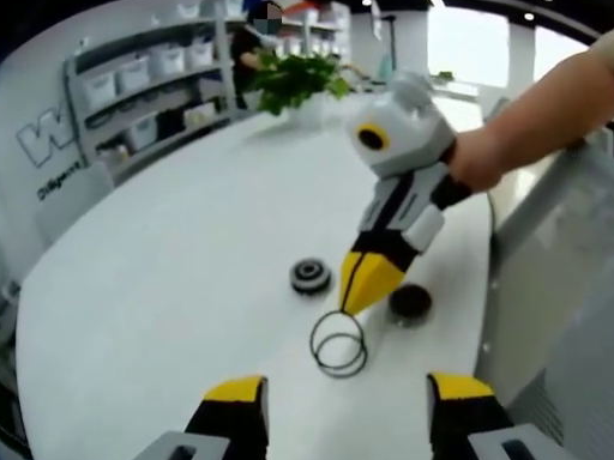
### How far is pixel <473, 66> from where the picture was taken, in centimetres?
roughly 324.5 cm

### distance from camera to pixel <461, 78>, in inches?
roughly 138.0 in

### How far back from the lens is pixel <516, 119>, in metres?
roughly 0.164 m

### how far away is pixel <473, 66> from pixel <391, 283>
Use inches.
roughly 206.5 in

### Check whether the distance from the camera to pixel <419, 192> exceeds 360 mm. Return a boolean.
false

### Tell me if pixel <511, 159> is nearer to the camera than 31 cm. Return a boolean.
true

